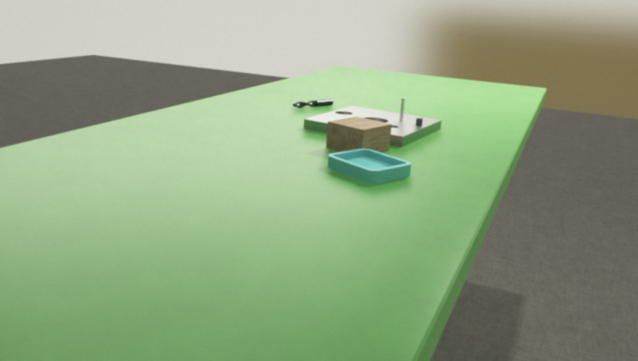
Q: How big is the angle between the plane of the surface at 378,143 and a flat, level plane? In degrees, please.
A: Approx. 90°
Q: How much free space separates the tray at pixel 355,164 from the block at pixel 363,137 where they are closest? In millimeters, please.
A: Approx. 9 millimeters
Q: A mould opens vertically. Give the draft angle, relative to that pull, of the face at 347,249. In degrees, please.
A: Approx. 90°
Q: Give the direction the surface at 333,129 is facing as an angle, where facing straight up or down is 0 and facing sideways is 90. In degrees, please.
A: Approx. 90°
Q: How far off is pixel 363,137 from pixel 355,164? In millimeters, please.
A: Approx. 81 millimeters
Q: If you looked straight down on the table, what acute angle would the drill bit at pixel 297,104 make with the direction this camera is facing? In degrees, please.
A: Approx. 49°
